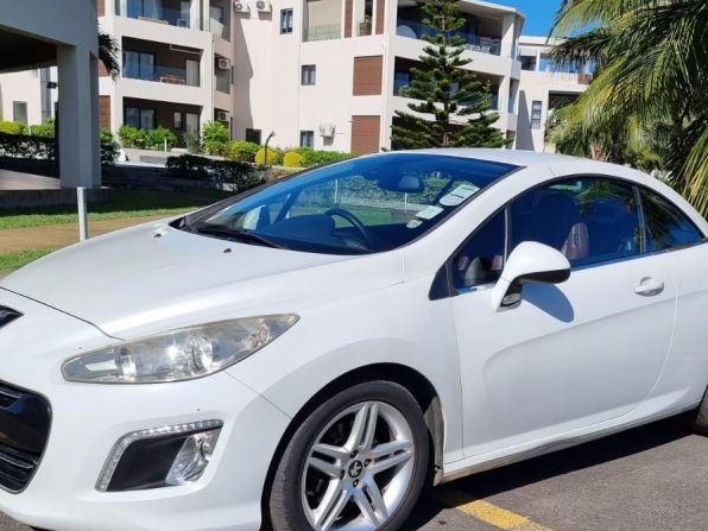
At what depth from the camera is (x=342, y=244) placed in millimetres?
3820

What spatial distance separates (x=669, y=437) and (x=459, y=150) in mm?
2126

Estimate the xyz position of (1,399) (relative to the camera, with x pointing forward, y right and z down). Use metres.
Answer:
(3.13, -1.20, 0.46)

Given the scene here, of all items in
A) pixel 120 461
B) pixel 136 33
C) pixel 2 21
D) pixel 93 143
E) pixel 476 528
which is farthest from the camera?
pixel 136 33

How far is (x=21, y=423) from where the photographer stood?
3054mm

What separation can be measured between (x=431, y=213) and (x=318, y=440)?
46.5 inches

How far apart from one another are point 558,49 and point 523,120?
4159cm

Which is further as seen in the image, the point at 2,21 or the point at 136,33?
the point at 136,33

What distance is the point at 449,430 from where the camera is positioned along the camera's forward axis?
3556mm

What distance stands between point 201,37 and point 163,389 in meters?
50.8

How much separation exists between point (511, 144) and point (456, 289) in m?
44.8

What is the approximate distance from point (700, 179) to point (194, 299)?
6831 mm

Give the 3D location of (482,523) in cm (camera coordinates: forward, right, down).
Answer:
(375, 56, 113)

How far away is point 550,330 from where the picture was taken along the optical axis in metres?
3.82

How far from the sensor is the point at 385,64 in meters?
48.2

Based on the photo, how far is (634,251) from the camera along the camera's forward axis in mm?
4421

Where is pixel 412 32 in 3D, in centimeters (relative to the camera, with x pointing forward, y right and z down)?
(4970, 334, -1283)

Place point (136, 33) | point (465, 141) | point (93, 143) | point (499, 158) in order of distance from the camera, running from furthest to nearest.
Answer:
point (136, 33)
point (465, 141)
point (93, 143)
point (499, 158)

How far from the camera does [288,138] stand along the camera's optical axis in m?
53.8

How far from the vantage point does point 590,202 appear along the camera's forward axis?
4376 mm

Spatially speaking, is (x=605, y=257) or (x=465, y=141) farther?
(x=465, y=141)

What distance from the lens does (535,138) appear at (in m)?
60.1

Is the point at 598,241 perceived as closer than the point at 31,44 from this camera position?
Yes
